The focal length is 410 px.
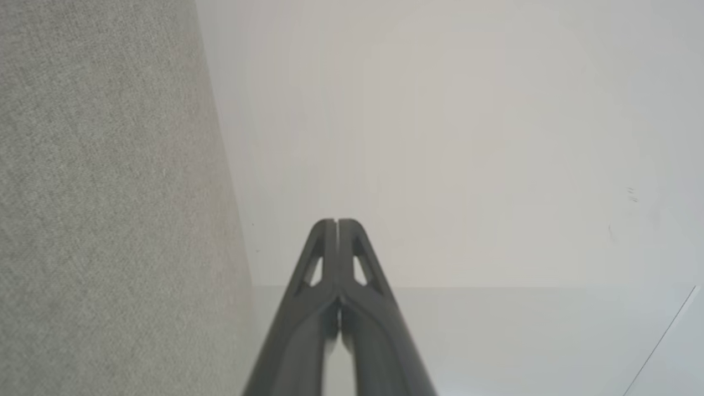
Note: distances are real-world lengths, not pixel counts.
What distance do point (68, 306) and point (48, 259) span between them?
2.4 centimetres

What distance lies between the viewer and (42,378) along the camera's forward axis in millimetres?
159

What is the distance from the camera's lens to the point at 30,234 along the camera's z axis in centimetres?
14.9

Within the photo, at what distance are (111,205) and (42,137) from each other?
0.050 m

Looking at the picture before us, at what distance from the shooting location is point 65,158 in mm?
163

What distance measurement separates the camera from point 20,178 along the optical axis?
14.3 cm

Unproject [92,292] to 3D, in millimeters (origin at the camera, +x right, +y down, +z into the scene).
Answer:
(-117, 43, 184)

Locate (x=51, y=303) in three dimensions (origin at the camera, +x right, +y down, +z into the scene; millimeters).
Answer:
(-120, 42, 162)

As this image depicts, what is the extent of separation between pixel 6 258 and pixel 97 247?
0.045 meters

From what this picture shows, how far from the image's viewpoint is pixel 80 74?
0.169 m

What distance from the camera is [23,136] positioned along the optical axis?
14.3 centimetres

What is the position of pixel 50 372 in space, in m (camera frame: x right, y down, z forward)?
(-0.121, 0.071, 0.163)

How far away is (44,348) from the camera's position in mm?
159

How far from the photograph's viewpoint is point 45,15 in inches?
5.83

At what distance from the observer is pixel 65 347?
6.71 inches
